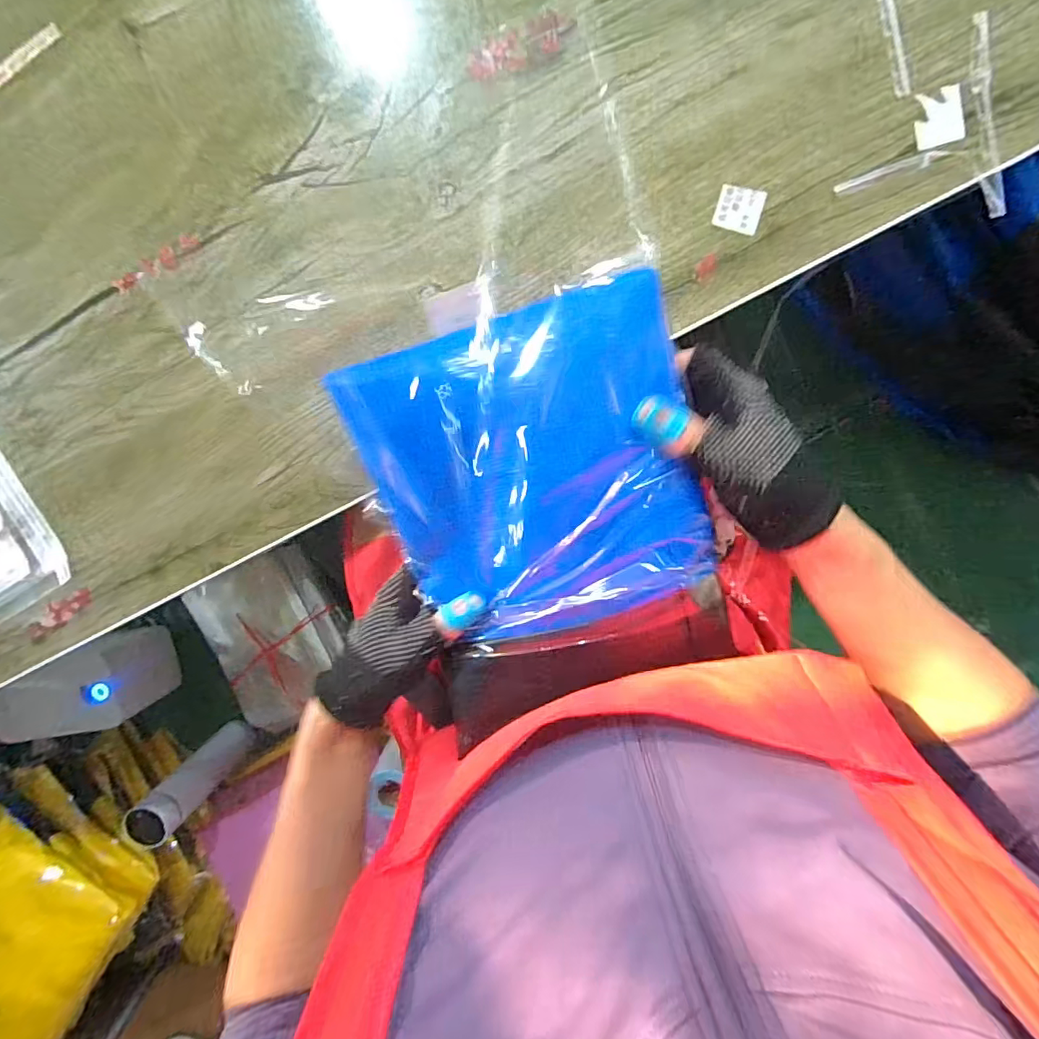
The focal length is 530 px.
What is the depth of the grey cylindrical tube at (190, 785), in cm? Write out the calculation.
Edge pixels: (132, 841), (249, 724)
True size: about 25.1 cm
Apparent size = sqrt((249 - 132)^2 + (841 - 724)^2) = 165 px
Distance = focal length * true size / apparent size = 530 * 25.1 / 165 = 80.6 cm
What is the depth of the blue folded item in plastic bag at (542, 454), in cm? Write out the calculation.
Edge pixels: (377, 499), (683, 386)
True size: about 19.0 cm
Apparent size = sqrt((683 - 377)^2 + (499 - 386)^2) = 326 px
Distance = focal length * true size / apparent size = 530 * 19.0 / 326 = 30.9 cm
